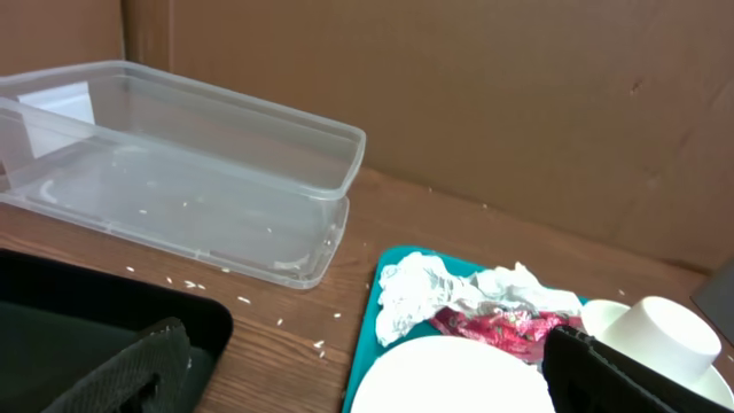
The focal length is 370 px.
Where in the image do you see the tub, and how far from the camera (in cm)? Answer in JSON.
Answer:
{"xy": [182, 172], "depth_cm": 30.4}

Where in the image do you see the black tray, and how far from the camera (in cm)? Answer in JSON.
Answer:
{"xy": [69, 333], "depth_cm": 24.9}

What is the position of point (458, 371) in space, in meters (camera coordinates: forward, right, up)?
(0.296, 0.071, -0.130)

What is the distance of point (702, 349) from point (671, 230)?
396 mm

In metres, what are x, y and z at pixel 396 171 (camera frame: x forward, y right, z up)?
(0.630, 0.047, 0.061)

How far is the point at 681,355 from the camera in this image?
27.8 centimetres

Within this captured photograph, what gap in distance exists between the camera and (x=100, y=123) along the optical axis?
43.6 cm

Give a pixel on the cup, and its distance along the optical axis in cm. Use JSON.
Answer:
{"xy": [660, 333], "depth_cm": 28.6}

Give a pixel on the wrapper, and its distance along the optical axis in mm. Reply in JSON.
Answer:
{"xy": [499, 327], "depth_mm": 330}

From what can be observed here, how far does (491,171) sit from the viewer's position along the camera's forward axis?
59.8cm

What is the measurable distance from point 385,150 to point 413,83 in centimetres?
11.6

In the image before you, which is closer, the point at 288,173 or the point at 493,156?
the point at 288,173

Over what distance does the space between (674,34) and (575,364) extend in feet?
1.890

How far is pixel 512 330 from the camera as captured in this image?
0.332 meters

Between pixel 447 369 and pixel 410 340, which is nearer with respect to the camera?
pixel 447 369

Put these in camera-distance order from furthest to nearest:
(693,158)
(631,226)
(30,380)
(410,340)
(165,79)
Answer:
(631,226), (693,158), (165,79), (410,340), (30,380)

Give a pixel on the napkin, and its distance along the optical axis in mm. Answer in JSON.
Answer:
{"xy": [419, 291], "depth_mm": 351}

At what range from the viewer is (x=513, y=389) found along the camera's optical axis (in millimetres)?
291

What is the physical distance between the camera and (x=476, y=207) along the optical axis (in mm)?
610

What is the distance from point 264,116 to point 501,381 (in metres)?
0.378

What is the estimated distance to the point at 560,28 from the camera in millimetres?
488

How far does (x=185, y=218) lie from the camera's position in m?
0.337
